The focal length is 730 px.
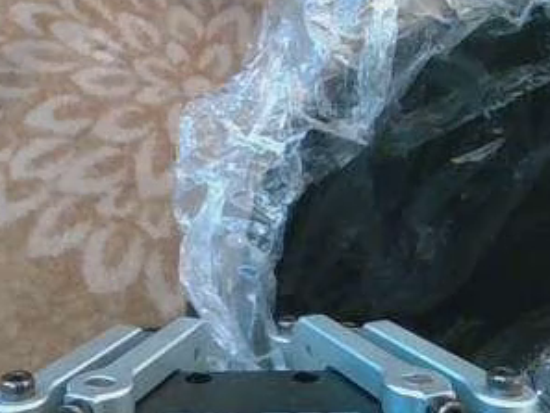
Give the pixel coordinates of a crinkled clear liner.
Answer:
(378, 39)

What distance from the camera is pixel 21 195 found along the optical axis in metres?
0.524

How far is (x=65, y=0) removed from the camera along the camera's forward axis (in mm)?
656

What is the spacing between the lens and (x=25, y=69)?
0.592 meters

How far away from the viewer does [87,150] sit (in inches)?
22.38

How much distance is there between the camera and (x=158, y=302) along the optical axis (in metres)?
0.519

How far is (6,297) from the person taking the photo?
0.476 metres

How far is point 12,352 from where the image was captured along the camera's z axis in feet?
1.502

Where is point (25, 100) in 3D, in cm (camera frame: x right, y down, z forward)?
(-20.3, -8.6, 57.3)

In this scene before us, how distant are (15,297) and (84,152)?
0.137m

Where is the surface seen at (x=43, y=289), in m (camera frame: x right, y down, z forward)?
(-0.157, 0.057, 0.490)

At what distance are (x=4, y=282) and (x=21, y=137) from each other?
12.7cm

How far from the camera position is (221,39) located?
2.297ft
